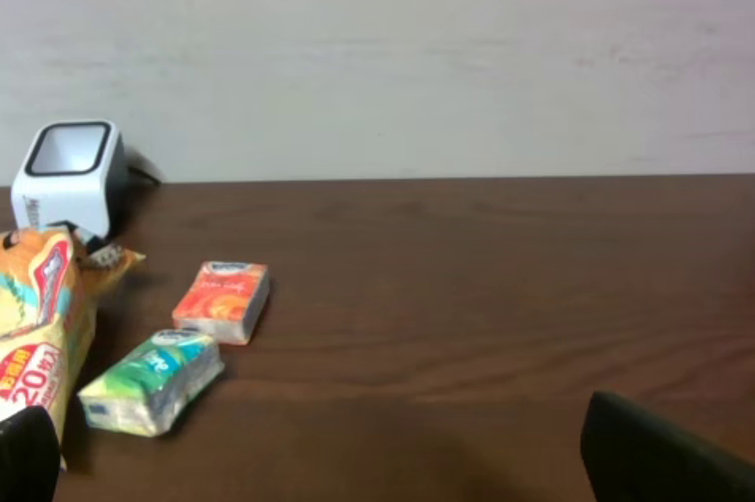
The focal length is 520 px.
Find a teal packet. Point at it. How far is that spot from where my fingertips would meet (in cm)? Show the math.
Where the fingertips would meet: pixel (308, 449), depth ~ 9.5 cm
Teal packet: pixel (135, 398), depth ~ 28.0 cm
Forward = object depth - fingertip depth = 28.0 - 9.5 = 18.5 cm
Right of the fingertips ~ -9.5 cm
Down from the fingertips ~ 4.0 cm
Straight-line distance = sqrt(forward**2 + right**2 + down**2) = sqrt(18.5**2 + (-9.5)**2 + 4.0**2) = 21.2 cm
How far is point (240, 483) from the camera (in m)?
0.275
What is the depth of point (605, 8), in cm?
52.5
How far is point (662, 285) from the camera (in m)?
0.421
